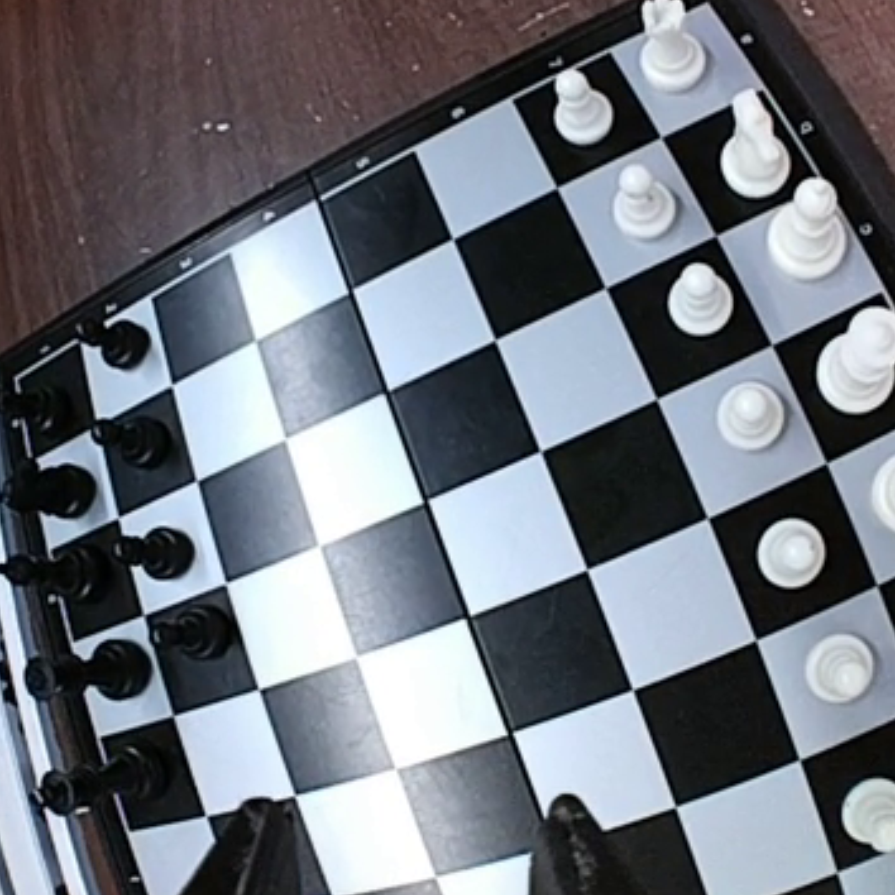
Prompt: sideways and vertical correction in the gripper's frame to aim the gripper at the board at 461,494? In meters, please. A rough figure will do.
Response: Right 0.01 meters and down 0.03 meters.

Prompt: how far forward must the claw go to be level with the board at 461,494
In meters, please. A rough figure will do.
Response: Approximately 0.12 meters.

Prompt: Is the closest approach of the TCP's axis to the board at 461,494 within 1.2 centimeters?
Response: No.

